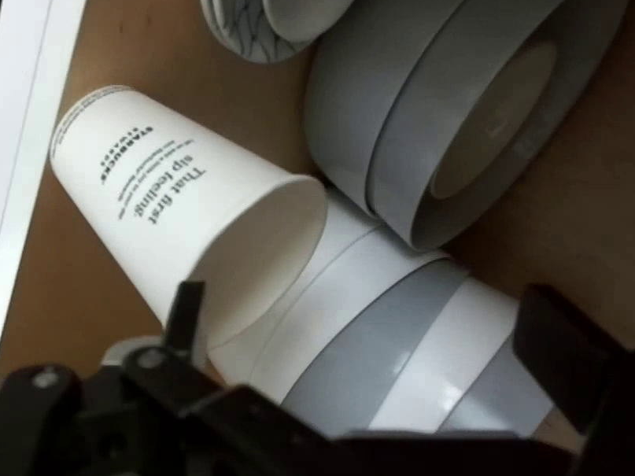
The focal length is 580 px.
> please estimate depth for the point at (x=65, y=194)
The camera is 0.244 metres from the point at (x=65, y=194).
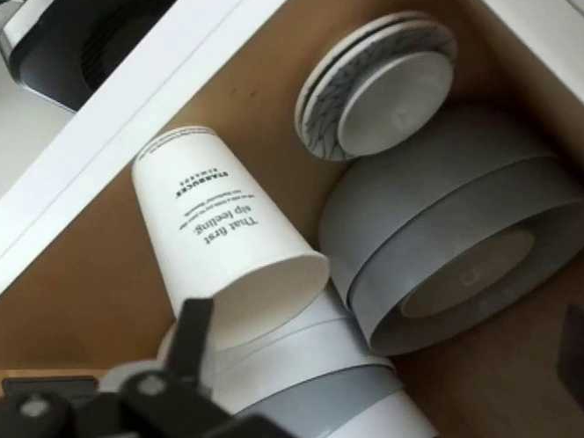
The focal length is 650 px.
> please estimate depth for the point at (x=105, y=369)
The camera is 0.502 metres from the point at (x=105, y=369).
